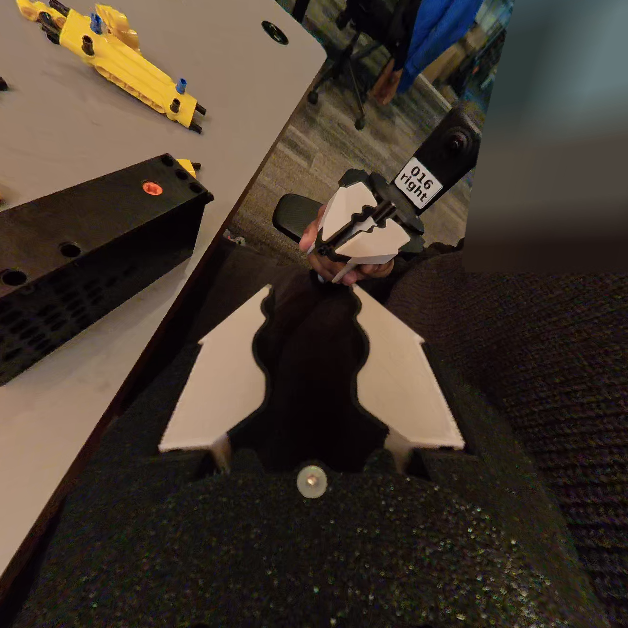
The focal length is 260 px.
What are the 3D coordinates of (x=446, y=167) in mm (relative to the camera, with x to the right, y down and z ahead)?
(113, -124, 224)

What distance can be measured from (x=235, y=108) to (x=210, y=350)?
24.8cm

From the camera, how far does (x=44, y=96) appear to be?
0.511 ft

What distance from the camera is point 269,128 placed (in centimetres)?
25.1

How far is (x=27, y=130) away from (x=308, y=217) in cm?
27.3

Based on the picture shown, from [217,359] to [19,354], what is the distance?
8.2 centimetres

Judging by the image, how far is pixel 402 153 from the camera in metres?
2.13

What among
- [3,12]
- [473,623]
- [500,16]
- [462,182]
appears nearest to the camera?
[473,623]

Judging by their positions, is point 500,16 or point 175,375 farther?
point 500,16

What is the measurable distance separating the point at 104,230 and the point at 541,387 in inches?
7.75

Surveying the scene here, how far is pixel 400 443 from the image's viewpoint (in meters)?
0.06

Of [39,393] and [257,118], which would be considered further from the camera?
[257,118]

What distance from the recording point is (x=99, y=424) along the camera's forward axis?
0.393ft

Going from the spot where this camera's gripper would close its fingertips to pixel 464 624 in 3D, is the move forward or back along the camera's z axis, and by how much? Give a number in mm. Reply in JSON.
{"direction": "back", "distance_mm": 116}

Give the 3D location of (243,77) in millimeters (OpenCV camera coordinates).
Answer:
(-69, -231, 257)

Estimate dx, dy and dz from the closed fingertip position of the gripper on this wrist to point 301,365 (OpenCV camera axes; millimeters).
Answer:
(-10, 52, 41)

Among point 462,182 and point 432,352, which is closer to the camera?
point 432,352

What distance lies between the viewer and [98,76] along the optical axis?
17.8cm

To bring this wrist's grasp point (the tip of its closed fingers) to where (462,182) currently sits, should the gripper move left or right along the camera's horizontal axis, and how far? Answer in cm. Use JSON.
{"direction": "right", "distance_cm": 148.7}

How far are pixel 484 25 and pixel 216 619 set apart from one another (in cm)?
584.3

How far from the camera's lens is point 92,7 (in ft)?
0.64

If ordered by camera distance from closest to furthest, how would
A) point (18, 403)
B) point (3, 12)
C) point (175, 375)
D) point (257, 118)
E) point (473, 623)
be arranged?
point (473, 623) → point (175, 375) → point (18, 403) → point (3, 12) → point (257, 118)

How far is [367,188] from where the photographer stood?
0.22m

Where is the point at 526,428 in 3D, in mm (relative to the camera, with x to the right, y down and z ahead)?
(101, 54, 125)

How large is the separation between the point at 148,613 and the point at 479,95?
570.0cm

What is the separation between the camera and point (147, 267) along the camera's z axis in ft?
0.43

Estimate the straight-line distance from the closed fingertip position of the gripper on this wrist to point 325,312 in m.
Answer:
0.09
